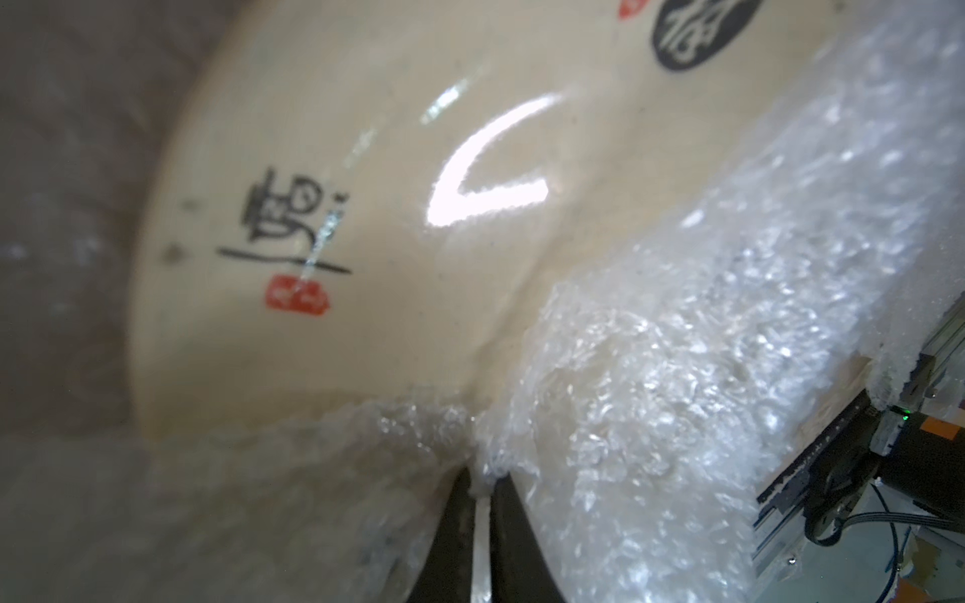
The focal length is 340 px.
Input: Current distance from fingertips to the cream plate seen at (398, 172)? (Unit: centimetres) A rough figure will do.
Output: 8 cm
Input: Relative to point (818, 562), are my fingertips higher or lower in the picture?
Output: higher
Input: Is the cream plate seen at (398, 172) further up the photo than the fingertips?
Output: yes
